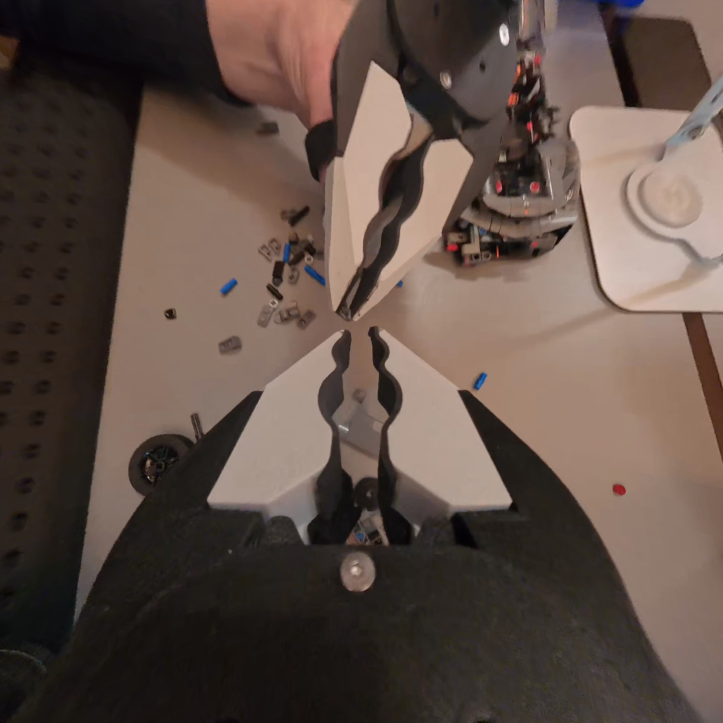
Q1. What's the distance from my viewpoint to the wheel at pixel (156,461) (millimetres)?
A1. 212

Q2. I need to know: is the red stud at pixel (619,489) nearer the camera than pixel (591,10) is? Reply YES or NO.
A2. YES

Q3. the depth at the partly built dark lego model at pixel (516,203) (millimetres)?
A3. 231

